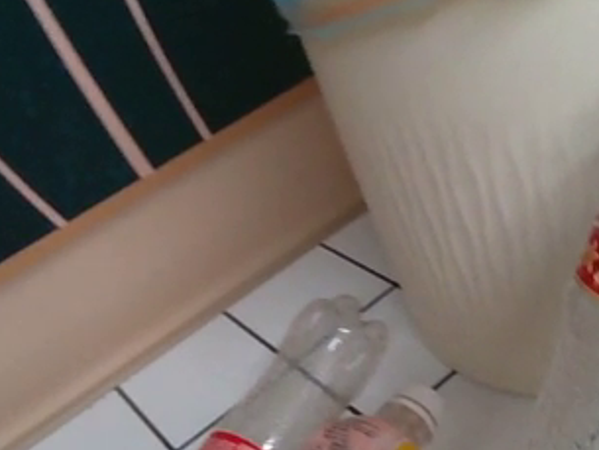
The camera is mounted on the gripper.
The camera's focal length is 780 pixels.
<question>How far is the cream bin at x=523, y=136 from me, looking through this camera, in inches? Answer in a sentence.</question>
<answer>Looking through the camera, the cream bin at x=523, y=136 is about 13.1 in away.</answer>
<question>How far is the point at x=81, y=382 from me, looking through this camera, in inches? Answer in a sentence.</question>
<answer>Looking through the camera, the point at x=81, y=382 is about 23.3 in away.</answer>
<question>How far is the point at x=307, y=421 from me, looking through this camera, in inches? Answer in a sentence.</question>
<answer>Looking through the camera, the point at x=307, y=421 is about 18.0 in away.</answer>
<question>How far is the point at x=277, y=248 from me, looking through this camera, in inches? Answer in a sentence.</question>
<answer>Looking through the camera, the point at x=277, y=248 is about 26.6 in away.</answer>
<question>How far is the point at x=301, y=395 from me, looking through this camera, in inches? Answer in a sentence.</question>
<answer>Looking through the camera, the point at x=301, y=395 is about 18.6 in away.</answer>
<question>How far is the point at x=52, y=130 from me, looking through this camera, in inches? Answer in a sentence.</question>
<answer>Looking through the camera, the point at x=52, y=130 is about 21.6 in away.</answer>
